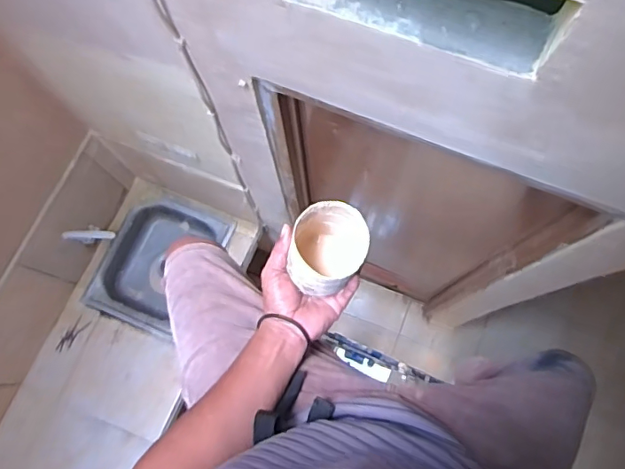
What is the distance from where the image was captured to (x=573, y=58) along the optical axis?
0.555 m

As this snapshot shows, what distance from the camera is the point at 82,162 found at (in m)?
1.751

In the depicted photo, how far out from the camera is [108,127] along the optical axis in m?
1.703

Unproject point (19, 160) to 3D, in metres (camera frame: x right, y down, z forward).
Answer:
(-0.851, -0.215, 1.566)

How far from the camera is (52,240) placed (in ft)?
5.853

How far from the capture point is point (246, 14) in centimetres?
75.4

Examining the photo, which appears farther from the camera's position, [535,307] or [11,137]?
[535,307]

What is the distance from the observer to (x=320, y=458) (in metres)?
0.421

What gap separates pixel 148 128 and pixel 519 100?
114.1 centimetres

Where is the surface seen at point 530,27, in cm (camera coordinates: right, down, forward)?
(27.7, -26.3, 64.6)

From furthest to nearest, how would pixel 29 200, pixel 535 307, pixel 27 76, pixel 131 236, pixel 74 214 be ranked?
1. pixel 535 307
2. pixel 131 236
3. pixel 74 214
4. pixel 29 200
5. pixel 27 76

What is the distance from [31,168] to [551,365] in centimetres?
151.6

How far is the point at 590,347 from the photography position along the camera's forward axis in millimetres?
2385

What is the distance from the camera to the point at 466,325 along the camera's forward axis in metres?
2.571

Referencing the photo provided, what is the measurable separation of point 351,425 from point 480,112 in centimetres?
46.7

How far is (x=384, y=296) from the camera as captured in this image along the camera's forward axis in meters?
2.726

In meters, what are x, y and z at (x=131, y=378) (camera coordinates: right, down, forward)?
(-0.629, 0.502, 1.876)

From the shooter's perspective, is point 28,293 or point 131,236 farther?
point 131,236

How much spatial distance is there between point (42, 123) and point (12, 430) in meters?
1.075

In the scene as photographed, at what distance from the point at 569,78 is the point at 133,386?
172.9cm

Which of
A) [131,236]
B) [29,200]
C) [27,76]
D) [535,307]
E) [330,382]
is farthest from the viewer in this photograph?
[535,307]

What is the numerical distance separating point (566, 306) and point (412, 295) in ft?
2.425

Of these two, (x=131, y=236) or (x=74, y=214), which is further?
(x=131, y=236)
